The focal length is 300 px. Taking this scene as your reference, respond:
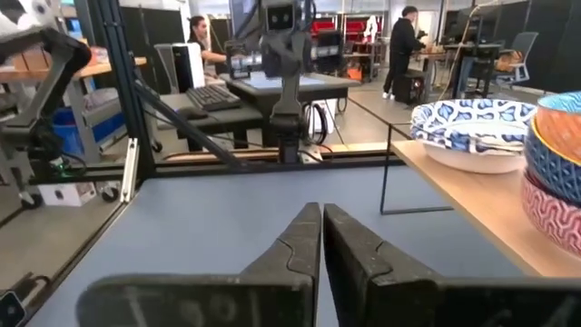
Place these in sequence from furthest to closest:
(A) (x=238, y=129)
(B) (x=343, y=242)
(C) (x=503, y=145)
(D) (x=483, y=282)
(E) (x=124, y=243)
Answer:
(A) (x=238, y=129) > (E) (x=124, y=243) > (C) (x=503, y=145) > (B) (x=343, y=242) > (D) (x=483, y=282)

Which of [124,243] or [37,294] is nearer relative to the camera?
[37,294]

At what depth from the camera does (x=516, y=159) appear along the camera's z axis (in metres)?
0.383

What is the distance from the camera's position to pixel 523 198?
27.8 centimetres

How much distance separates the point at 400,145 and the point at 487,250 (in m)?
0.226

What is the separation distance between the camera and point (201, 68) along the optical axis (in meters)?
2.163

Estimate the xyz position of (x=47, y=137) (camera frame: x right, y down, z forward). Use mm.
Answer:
(-647, -72, 767)

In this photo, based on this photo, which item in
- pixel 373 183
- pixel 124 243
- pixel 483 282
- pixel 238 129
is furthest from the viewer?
pixel 238 129

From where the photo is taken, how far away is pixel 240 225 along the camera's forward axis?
0.567 metres

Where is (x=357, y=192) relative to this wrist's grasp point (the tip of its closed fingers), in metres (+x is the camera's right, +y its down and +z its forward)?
(0.140, 0.045, 0.575)

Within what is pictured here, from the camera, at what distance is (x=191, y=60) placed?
2.110m

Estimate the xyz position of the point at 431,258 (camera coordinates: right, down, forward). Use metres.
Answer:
(0.224, 0.151, 0.470)

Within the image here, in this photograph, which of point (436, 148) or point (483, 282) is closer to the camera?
point (483, 282)

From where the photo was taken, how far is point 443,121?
0.496 m

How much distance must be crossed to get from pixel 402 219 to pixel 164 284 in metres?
0.597

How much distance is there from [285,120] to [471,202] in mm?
469

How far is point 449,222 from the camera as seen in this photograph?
562mm

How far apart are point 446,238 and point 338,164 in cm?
35.2

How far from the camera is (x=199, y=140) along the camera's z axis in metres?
0.745

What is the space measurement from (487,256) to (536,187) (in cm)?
27.9

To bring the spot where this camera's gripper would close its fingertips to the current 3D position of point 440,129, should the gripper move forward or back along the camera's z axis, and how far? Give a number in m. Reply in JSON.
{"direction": "forward", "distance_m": 0.287}

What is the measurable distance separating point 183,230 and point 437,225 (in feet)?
1.585

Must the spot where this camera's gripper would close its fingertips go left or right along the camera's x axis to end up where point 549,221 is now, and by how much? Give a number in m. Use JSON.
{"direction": "right", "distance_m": 0.203}

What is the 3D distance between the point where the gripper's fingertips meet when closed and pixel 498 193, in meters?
0.346

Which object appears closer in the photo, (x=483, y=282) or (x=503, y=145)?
(x=483, y=282)

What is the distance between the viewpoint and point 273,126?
73.3cm

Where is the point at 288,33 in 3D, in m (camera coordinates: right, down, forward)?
(-0.007, -0.212, 0.471)
